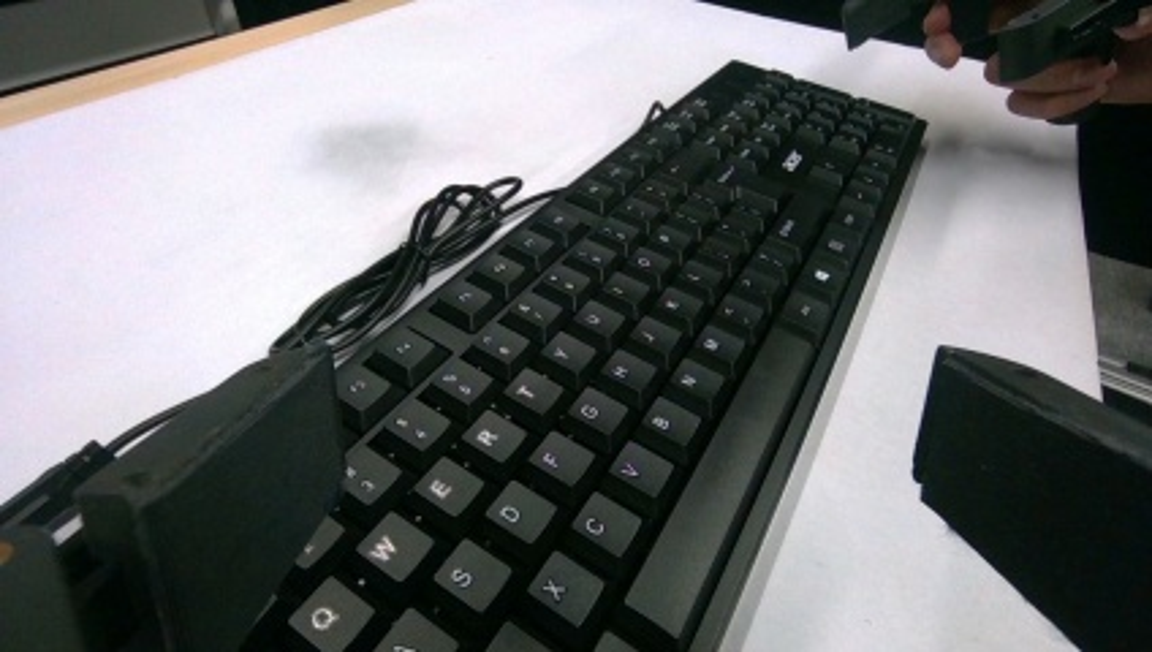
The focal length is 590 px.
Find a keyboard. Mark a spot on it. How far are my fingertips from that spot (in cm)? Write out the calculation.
Where the fingertips would meet: at (626, 365), depth ≈ 11.4 cm
Keyboard: at (577, 403), depth ≈ 17.2 cm
Forward = object depth - fingertip depth = 17.2 - 11.4 = 5.8 cm
Right of the fingertips ≈ -0.9 cm
Down from the fingertips ≈ 1.5 cm
Total distance = sqrt(forward^2 + right^2 + down^2) = sqrt(5.8^2 + (-0.9)^2 + 1.5^2) = 6.1 cm
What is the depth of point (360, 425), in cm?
16.3
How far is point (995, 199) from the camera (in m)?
0.315
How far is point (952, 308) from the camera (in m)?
0.249
